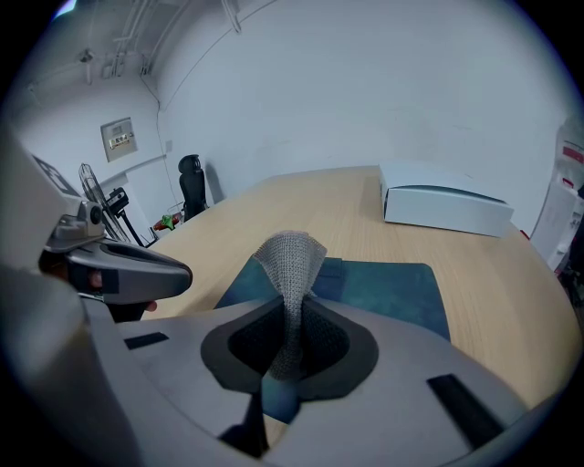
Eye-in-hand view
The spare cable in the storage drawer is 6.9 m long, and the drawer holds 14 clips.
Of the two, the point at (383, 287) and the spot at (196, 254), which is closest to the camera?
point at (383, 287)
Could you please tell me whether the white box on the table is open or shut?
The white box appears to be shut, with its lid resting on top.
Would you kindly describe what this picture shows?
A gripper holds a piece of grey woven fabric above a dark blue-green mat on a wooden table, with a white box further back and a black chair in the background of a white-walled room.
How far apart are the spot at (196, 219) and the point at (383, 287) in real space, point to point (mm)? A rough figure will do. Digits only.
605
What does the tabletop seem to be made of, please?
It seems to be made of light-coloured wood or a wood-effect board.
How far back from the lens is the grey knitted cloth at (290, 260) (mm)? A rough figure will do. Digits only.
107
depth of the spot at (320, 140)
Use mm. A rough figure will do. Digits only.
773
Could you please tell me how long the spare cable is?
6.9 m
